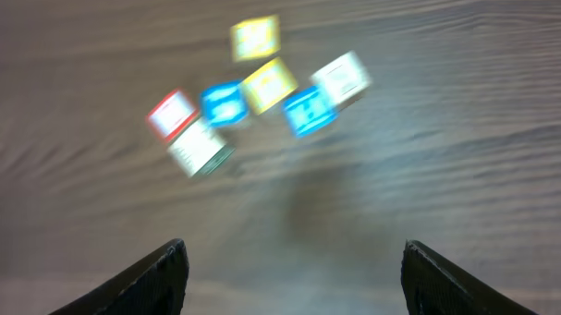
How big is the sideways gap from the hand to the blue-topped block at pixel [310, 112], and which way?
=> 1.2 centimetres to the right
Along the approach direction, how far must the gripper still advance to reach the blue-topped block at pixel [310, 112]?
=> 13.6 centimetres
